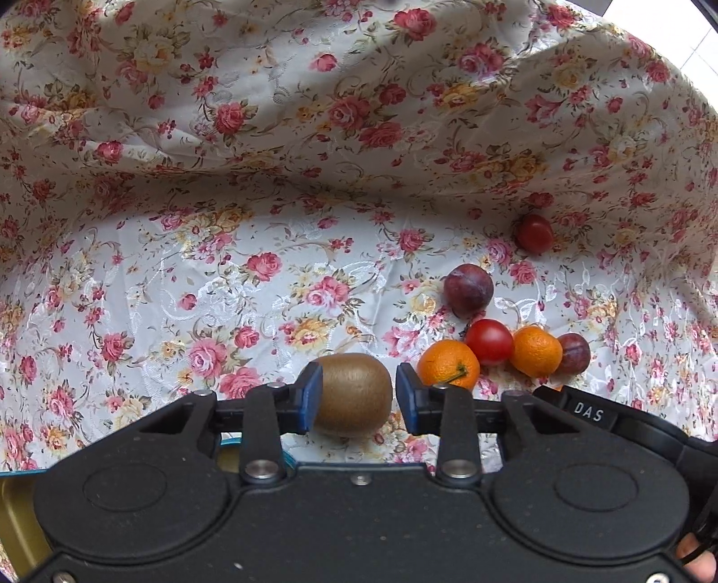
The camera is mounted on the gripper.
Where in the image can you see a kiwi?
(352,395)

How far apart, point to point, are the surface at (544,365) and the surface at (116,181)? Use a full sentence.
Going straight from the surface at (544,365) to the surface at (116,181) covers 15.8 inches.

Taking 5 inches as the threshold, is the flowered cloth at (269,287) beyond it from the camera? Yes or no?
Yes

